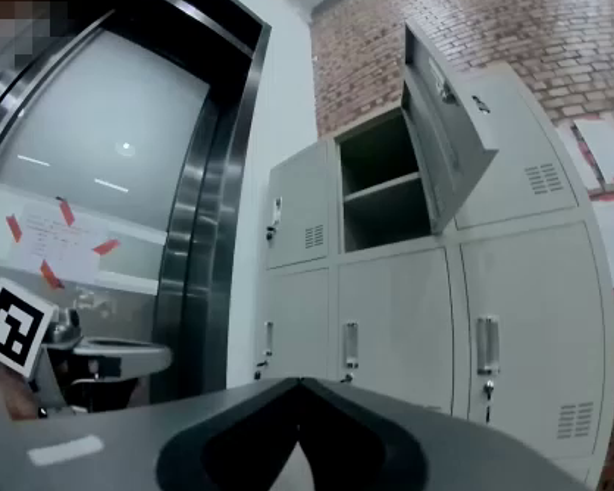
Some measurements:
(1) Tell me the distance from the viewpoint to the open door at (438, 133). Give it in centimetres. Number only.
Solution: 35.3
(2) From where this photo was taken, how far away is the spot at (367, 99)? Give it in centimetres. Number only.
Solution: 125.0
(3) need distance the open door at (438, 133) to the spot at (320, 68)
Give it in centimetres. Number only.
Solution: 191.2
